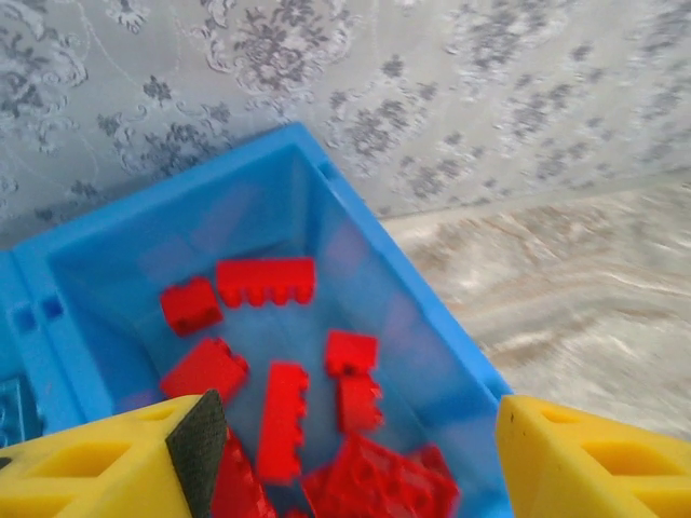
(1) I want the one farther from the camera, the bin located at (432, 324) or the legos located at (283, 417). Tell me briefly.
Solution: The legos, I'd say.
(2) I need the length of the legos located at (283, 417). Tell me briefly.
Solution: 6.5 cm end to end.
